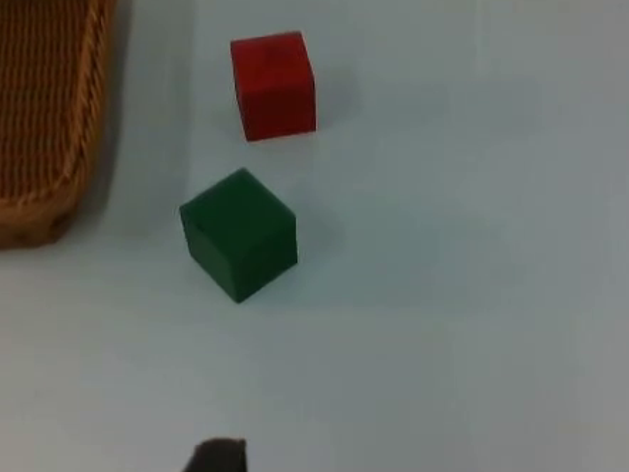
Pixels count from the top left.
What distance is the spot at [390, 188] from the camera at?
Close to 577 mm.

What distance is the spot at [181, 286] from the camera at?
Close to 532 mm.

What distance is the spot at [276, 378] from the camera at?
Close to 494 mm.

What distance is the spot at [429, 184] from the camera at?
Close to 580 mm.

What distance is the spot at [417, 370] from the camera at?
Close to 497 mm.

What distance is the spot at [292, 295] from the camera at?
Close to 528 mm.

